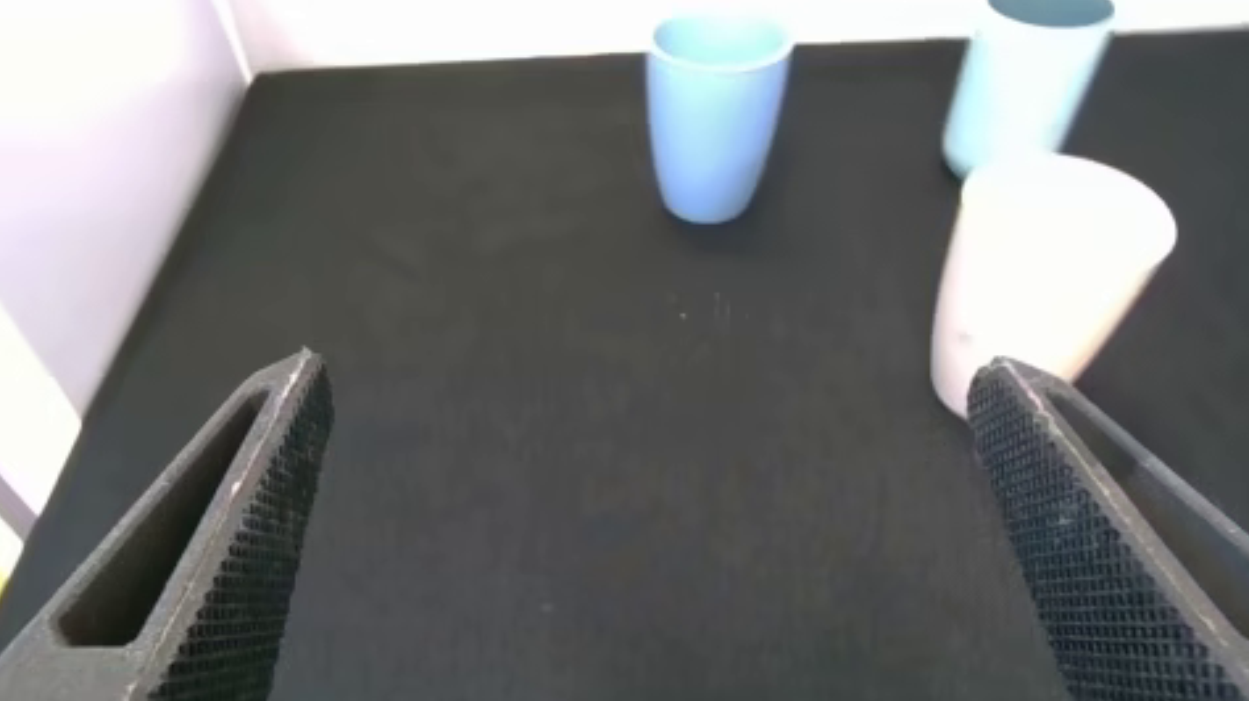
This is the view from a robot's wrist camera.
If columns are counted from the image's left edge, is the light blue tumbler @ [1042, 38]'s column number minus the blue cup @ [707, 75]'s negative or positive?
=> positive
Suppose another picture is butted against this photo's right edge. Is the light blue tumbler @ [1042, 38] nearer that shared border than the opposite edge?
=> yes
